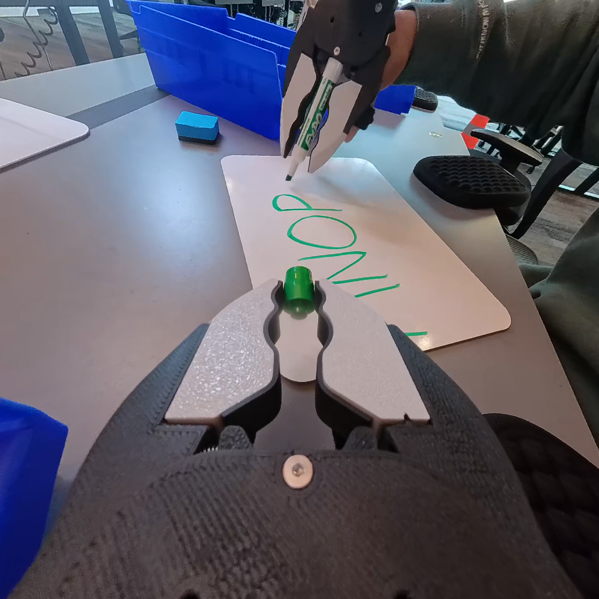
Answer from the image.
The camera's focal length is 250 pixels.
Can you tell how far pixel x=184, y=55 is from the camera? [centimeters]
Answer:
38.2cm, roughly.
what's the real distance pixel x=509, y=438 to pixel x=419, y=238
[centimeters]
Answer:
It comes to 20.9cm.
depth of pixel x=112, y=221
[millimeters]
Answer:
The camera is 234mm from pixel x=112, y=221.
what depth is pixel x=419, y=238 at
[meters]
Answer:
About 0.292m from the camera.
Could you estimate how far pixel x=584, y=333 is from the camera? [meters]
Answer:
0.217m.
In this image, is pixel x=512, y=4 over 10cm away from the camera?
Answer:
Yes
